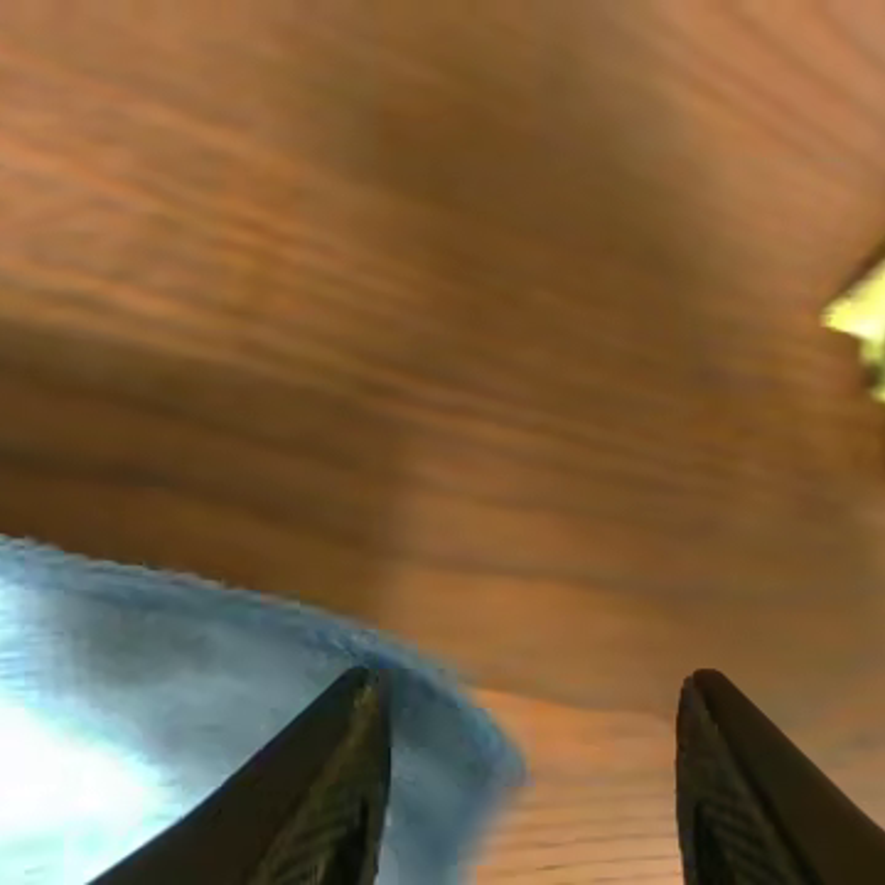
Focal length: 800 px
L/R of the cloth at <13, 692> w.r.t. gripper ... Left.
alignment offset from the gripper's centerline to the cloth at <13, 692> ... 91 mm left; 27 mm down.
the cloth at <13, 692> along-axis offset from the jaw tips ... 36 mm.
